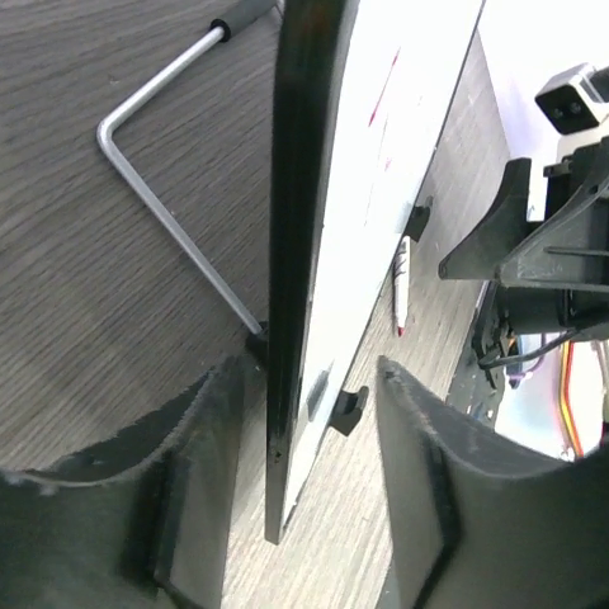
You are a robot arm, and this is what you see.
Query: How far laterally do the gripper fingers have to travel to be aligned with the board at (335, 60)?
Result: Right 5 mm
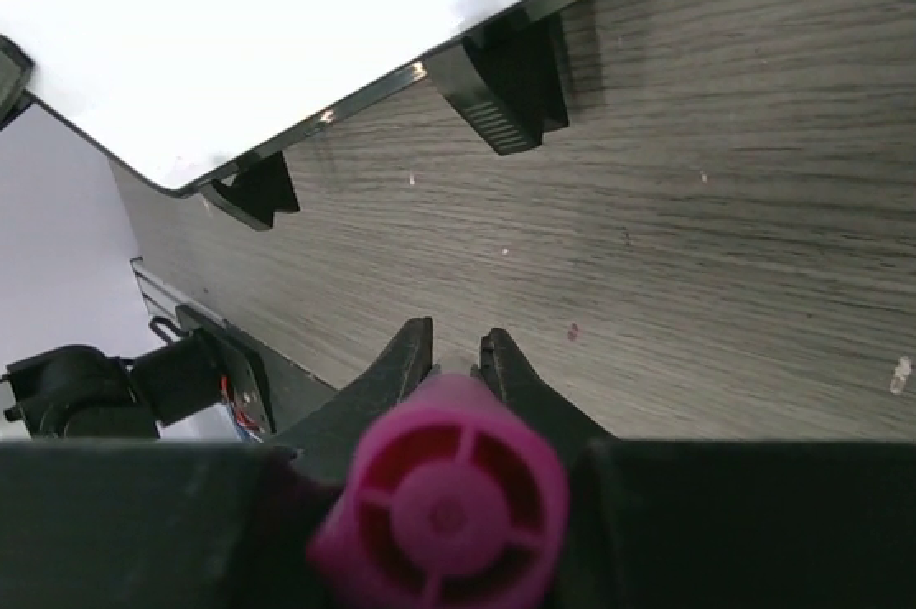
Query: How far laterally do the gripper fingers have to travel to be aligned with the whiteboard at (195, 7)?
Result: Left 72 mm
